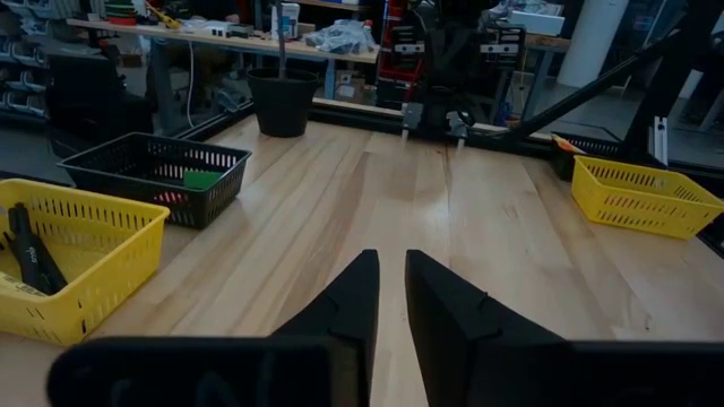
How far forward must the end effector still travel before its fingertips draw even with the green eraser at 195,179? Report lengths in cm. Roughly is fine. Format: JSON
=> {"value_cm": 32}
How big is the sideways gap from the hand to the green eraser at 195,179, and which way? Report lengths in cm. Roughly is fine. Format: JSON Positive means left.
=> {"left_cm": 21}
